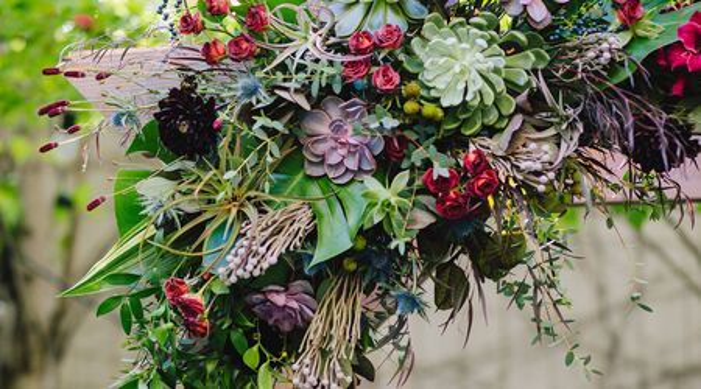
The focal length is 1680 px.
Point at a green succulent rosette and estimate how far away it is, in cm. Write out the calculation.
Pixel: (474, 69)
Edges: (405, 58), (533, 81)
Size in the image = √((533 − 405)² + (81 − 58)²) = 130 px
Physical size ≈ 14.6 cm
Distance = focal length × physical size ÷ size in the image = 1680 × 14.6 ÷ 130 = 188.7 cm
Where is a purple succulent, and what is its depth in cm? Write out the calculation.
Pixel: (338, 142)
Edges: (324, 98), (351, 178)
Size in the image = √((351 − 324)² + (178 − 98)²) = 84 px
Physical size ≈ 9.6 cm
Distance = focal length × physical size ÷ size in the image = 1680 × 9.6 ÷ 84 = 192.0 cm
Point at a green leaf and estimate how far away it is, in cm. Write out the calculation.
Pixel: (323, 206)
Edges: (285, 161), (351, 245)
Size in the image = √((351 − 285)² + (245 − 161)²) = 107 px
Physical size ≈ 12.2 cm
Distance = focal length × physical size ÷ size in the image = 1680 × 12.2 ÷ 107 = 191.6 cm
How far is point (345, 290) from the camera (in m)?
1.944
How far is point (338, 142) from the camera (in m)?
1.920
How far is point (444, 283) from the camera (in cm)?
198.2
